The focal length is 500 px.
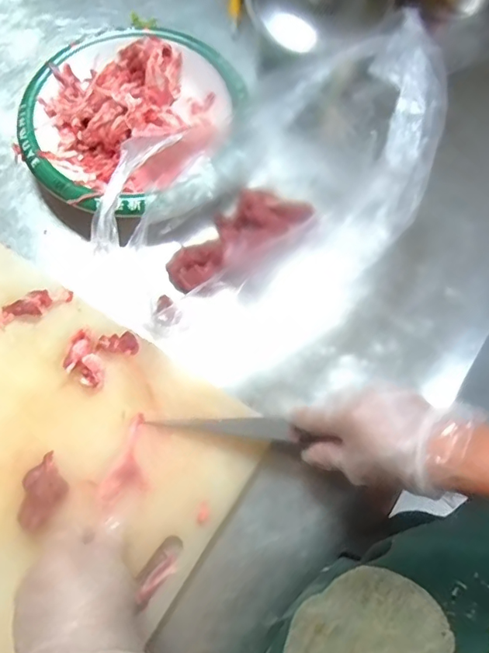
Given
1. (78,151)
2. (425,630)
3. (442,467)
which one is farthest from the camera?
(78,151)

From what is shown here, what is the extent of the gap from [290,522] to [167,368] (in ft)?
0.60

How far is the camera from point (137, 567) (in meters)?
0.42

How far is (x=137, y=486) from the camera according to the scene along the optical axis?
1.461ft

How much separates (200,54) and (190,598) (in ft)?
1.98

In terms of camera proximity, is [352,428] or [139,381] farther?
[139,381]

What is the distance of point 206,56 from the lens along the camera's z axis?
627mm

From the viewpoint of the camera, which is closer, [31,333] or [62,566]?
[62,566]

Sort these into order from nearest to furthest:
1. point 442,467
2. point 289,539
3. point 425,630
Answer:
1. point 425,630
2. point 442,467
3. point 289,539

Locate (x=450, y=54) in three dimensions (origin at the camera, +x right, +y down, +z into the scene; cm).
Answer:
(33.3, -43.9, 81.1)

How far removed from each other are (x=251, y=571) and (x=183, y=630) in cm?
7.3

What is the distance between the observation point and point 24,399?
0.48 m

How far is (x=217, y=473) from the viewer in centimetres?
45.1

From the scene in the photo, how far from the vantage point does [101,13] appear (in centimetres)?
72.2

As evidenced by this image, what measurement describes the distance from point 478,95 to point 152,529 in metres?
0.81

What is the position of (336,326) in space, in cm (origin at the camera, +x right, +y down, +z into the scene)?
(9.4, 0.0, 51.1)

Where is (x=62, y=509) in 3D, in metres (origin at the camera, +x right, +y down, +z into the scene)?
(-0.158, 0.158, 0.434)

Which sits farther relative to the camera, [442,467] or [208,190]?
[208,190]

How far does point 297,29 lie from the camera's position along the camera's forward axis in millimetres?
656

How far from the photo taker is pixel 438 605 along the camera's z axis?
0.776 ft

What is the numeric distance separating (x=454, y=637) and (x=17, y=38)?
0.82 m

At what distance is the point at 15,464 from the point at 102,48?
1.633 ft

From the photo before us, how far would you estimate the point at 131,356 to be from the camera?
1.602 feet
